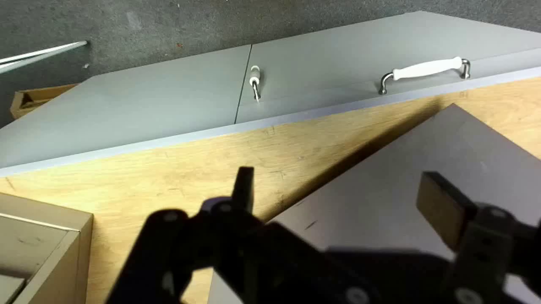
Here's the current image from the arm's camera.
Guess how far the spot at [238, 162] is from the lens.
About 44.8 centimetres
